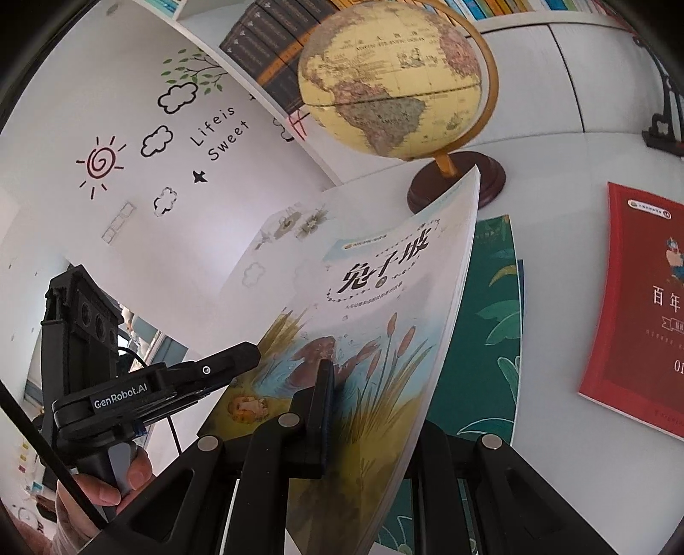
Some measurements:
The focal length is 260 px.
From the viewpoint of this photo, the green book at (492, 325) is 13.3 centimeters away.
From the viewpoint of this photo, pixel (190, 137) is 116.7 centimeters away.
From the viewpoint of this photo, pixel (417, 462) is 6.5 centimeters away.
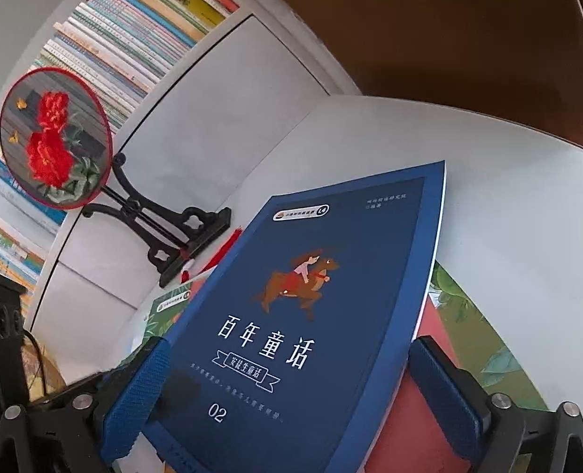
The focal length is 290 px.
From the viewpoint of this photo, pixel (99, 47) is 29.1 centimeters away.
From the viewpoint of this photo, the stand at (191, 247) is 36.9 centimeters away.
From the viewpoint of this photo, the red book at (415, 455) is 7.8 centimeters away.
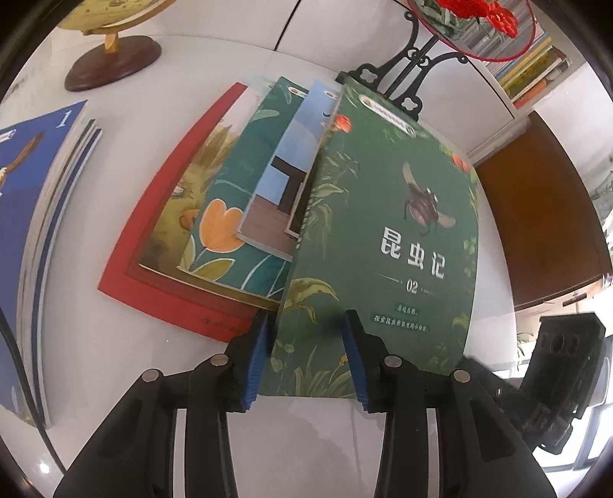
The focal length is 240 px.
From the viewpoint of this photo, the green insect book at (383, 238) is 13.8 centimeters away.
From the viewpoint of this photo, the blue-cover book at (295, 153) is 15.6 centimeters away.
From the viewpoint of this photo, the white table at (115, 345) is 9.3 centimeters away.
